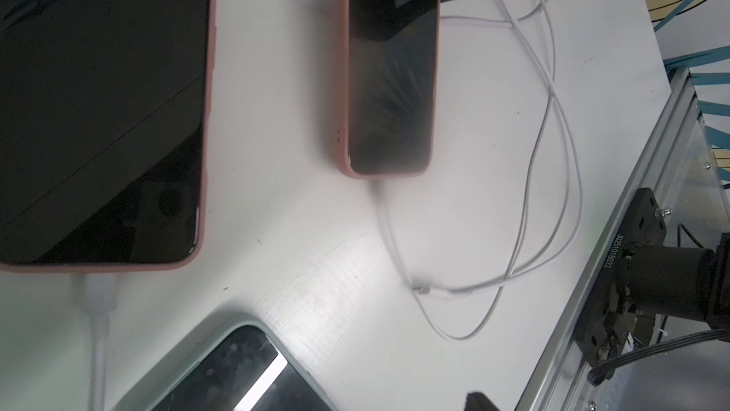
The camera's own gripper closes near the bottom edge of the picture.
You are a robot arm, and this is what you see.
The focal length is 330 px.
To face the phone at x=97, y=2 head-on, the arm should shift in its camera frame up.
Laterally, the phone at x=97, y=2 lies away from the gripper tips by 95 millimeters to the left.
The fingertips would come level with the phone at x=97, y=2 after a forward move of 84 millimeters.
